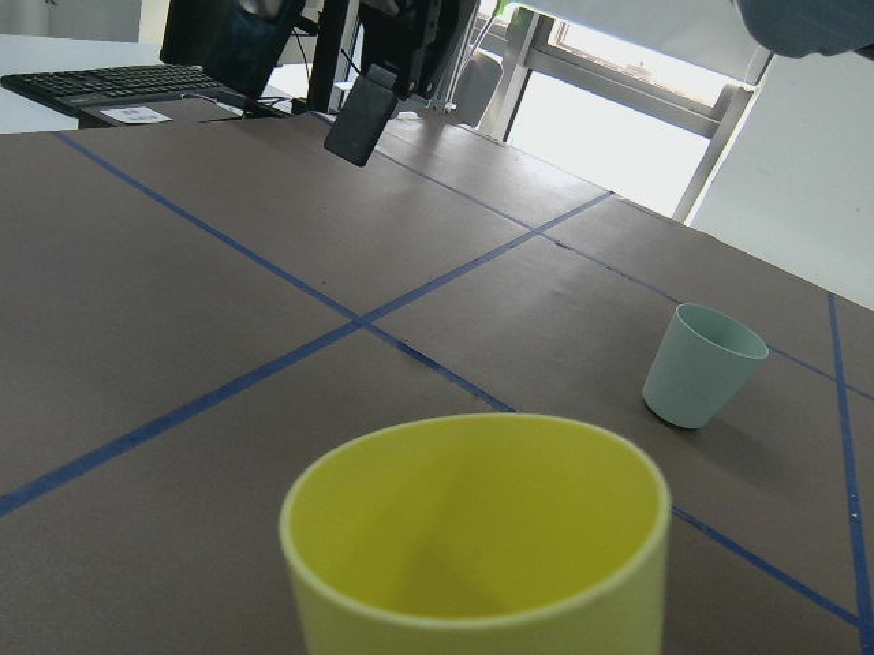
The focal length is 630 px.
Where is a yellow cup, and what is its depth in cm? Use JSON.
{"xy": [478, 532], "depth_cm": 15.6}
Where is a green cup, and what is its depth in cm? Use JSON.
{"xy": [708, 354], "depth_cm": 47.7}
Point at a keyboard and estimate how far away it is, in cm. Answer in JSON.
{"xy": [68, 92], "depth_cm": 92.8}
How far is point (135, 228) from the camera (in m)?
0.52
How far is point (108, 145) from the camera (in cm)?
64.1
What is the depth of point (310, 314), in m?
0.49
